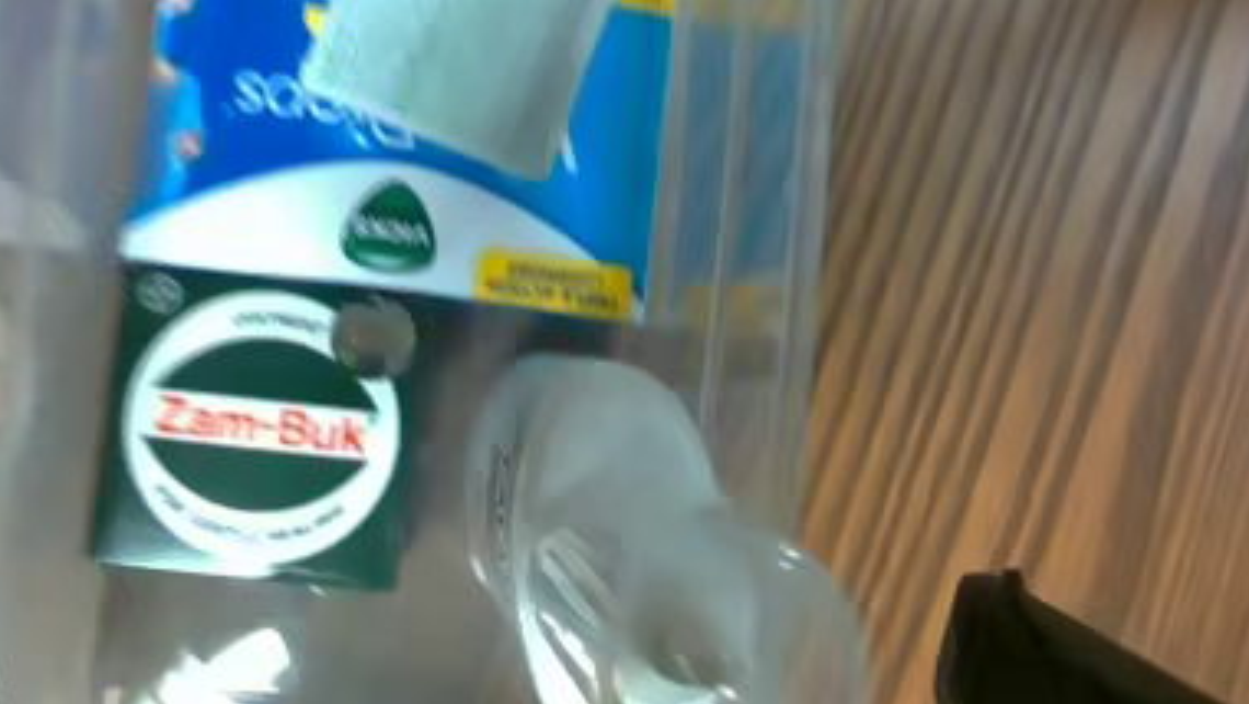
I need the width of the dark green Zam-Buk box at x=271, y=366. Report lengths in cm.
7
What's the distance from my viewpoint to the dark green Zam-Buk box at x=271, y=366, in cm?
23
